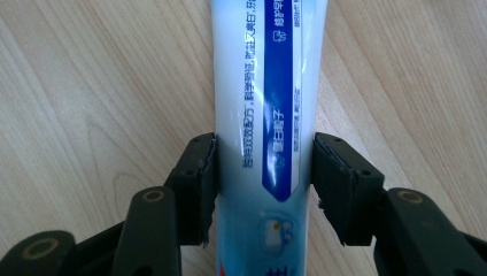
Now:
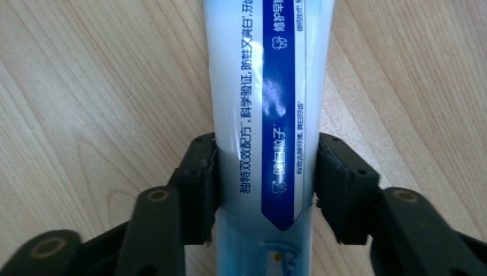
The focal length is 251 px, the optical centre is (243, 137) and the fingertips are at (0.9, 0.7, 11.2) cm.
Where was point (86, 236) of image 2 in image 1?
[88, 224]
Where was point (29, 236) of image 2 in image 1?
[37, 216]
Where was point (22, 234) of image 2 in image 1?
[30, 213]
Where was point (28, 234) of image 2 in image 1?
[36, 213]
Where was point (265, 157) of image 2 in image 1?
[266, 136]
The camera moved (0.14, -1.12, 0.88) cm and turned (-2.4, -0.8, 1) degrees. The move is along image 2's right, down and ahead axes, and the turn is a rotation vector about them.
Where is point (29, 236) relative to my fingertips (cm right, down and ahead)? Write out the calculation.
Match in image 1: (37, 216)
Lens distortion: small
With the camera's turn undone = (37, 216) rotated by (2.4, 0.8, -1) degrees = (47, 207)
Disparity in y = 207 − 236 = -29 px
Pixels from centre = 207 − 137 = 70 px
Depth = (focal length × move down − pixels from centre × move ahead) / disparity = (251 × (-1.12) − 70 × 0.88) / (-29) = (-281.12 − 61.6) / (-29) = -342.72 / (-29) = 11.8 cm
Right of the camera = (x − centre x) × depth / focal length = (29 − 243) × 11.8 / 251 = -10.1 cm
Down from the camera = (y − centre y) × depth / focal length = (236 − 137) × 11.8 / 251 = 4.7 cm
Offset = (right, down, depth) − fingertips = (-10.1, 4.7, 11.8) − (0.9, 0.7, 11.2) = (-11.0, 4.0, 0.6) cm
If I closed now, would that point be between the fingertips? no
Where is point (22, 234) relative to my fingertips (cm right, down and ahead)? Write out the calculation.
Match in image 1: (30, 213)
Lens distortion: small
With the camera's turn undone = (30, 213) rotated by (2.4, 0.8, -1) degrees = (40, 204)
Disparity in y = 204 − 234 = -30 px
Pixels from centre = 204 − 137 = 67 px
Depth = (focal length × move down − pixels from centre × move ahead) / disparity = (251 × (-1.12) − 67 × 0.88) / (-30) = (-281.12 − 58.96) / (-30) = -340.08 / (-30) = 11.3 cm
Right of the camera = (x − centre x) × depth / focal length = (22 − 243) × 11.3 / 251 = -9.9 cm
Down from the camera = (y − centre y) × depth / focal length = (234 − 137) × 11.3 / 251 = 4.4 cm
Offset = (right, down, depth) − fingertips = (-9.9, 4.4, 11.3) − (0.9, 0.7, 11.2) = (-10.8, 3.7, 0.1) cm
If I closed now, would that point be between the fingertips? no
